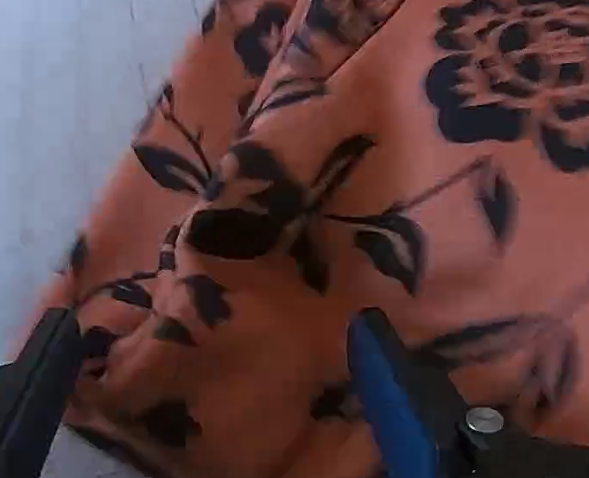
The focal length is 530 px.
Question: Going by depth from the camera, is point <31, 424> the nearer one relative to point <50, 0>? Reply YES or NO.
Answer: YES

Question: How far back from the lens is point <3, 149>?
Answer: 9.8in

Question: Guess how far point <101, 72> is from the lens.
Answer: 10.1in

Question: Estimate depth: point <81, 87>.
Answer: 10.0in

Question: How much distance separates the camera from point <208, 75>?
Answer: 7.6in

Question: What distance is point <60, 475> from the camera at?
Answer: 6.7in

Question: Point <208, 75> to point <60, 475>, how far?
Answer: 6.4in

